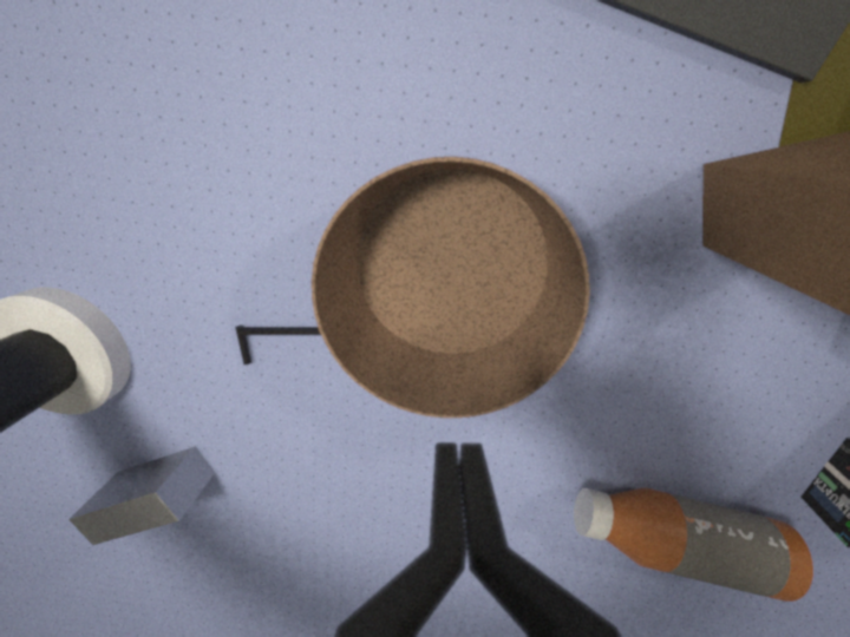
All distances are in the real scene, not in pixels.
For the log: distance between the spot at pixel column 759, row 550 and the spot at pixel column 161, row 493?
~38.9 centimeters
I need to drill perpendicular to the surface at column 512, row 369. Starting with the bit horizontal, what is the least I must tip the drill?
~7 degrees
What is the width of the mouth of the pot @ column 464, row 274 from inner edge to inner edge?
~12.7 centimeters
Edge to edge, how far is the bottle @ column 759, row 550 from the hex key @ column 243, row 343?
~19.5 centimeters
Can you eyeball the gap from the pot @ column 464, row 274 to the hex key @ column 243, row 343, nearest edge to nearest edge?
~2.2 centimeters
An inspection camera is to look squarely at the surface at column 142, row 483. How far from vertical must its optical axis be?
~90 degrees
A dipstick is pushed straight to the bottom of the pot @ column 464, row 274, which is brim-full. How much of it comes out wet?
~5.7 centimeters
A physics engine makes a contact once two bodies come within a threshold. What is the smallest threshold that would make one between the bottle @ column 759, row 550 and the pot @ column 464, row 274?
~11.2 centimeters
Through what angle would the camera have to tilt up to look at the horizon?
~66 degrees
